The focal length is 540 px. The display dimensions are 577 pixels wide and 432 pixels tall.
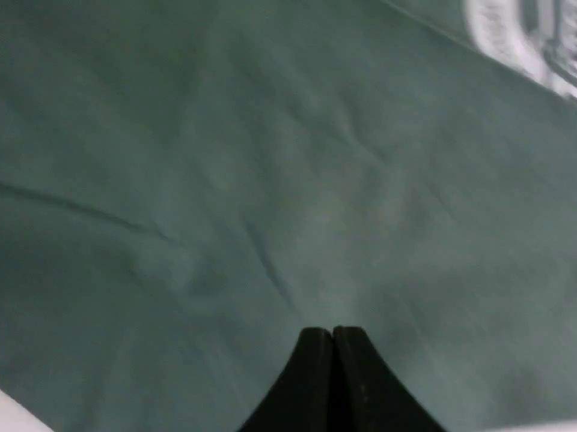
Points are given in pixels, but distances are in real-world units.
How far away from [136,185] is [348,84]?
3.13 inches

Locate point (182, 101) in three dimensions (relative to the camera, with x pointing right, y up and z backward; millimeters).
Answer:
(-35, 38, -184)

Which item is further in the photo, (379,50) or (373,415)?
(379,50)

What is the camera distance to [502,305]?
19.6 centimetres

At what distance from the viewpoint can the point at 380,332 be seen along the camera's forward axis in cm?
19.5

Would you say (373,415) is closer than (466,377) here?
Yes

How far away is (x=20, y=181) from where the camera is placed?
0.600 feet

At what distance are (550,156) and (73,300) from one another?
6.83 inches

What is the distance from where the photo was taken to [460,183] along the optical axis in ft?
0.628

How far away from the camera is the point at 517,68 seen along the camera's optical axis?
190mm

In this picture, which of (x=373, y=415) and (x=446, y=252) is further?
(x=446, y=252)

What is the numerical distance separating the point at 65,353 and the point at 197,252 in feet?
0.183

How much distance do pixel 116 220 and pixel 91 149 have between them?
0.025 meters

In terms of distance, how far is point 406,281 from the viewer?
193 mm

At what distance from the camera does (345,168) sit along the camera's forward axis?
0.621ft

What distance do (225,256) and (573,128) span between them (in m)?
0.132

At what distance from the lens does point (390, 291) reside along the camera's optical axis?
19.3 centimetres

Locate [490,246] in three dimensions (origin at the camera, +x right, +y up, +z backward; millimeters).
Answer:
(73, -11, -193)

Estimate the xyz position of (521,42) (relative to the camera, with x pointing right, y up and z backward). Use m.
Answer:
(0.082, 0.061, -0.189)

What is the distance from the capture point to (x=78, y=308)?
0.187 m

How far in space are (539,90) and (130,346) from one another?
0.169 meters
